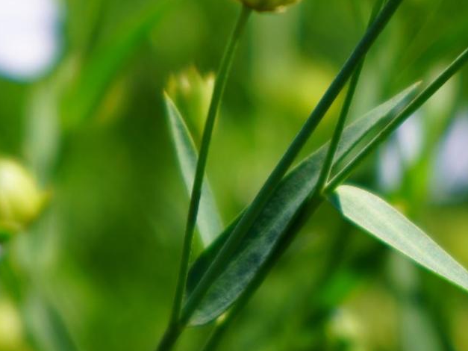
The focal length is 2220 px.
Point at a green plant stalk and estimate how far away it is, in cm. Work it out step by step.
Pixel: (205, 151)
Opposite edges: (169, 317), (242, 7)
Apparent size = sqrt((242 - 169)**2 + (317 - 7)**2) = 318 px
Physical size ~ 2.3 cm
Distance from the camera = focal length * physical size / apparent size = 2220 * 2.3 / 318 = 16.1 cm
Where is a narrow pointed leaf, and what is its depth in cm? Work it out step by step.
Pixel: (278, 216)
Opposite edges: (192, 325), (418, 81)
Apparent size = sqrt((418 - 192)**2 + (325 - 81)**2) = 333 px
Physical size ~ 2.5 cm
Distance from the camera = focal length * physical size / apparent size = 2220 * 2.5 / 333 = 16.7 cm
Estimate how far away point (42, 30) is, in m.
0.267
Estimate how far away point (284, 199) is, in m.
0.168
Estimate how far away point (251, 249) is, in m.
0.167
